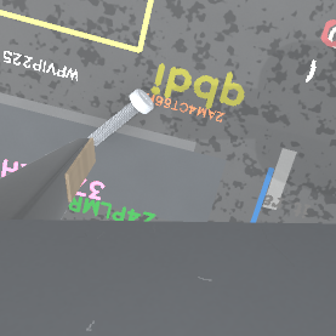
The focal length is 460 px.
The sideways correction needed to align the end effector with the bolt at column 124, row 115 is 0.049 m to the left.
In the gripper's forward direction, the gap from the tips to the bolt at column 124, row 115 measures 0.053 m.
